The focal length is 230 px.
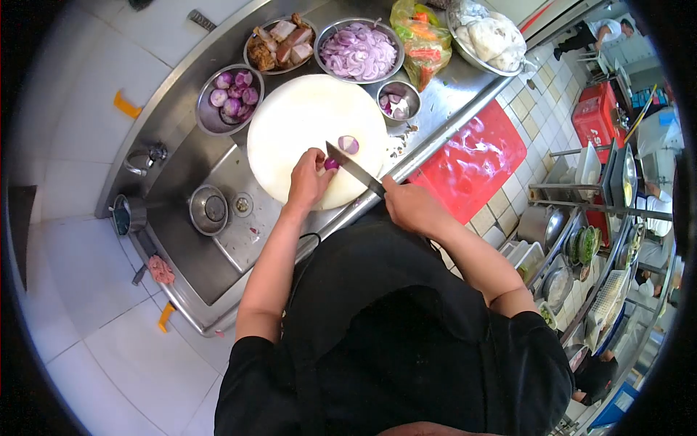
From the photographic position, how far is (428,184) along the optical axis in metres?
0.885

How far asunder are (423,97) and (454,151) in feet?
1.185

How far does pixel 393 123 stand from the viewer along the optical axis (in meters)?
0.625

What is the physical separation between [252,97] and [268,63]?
0.379ft

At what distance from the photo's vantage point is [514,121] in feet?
4.695

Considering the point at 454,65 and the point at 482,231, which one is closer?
the point at 454,65

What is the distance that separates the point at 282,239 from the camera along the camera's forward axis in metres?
0.423

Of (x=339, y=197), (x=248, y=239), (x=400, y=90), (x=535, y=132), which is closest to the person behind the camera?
(x=339, y=197)

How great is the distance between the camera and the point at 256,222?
3.245 feet

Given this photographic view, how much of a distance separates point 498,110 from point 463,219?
60.0 centimetres

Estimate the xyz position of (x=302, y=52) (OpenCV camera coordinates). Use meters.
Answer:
(-0.126, -0.411, 0.489)

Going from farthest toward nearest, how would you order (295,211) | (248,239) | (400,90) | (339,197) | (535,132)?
(535,132) > (248,239) > (400,90) > (339,197) > (295,211)

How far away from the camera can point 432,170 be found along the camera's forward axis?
88.9 cm

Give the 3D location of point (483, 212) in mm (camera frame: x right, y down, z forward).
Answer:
(1003, 47, 1458)

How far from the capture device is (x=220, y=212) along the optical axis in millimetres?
976

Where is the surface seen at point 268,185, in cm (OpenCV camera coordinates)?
(-20.6, -5.3, 54.7)

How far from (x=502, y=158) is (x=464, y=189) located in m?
0.283

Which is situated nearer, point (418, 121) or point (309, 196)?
point (309, 196)

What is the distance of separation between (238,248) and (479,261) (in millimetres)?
1021

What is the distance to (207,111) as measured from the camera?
553 mm

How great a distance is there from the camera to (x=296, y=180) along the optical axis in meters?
0.468

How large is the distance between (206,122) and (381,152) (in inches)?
20.97
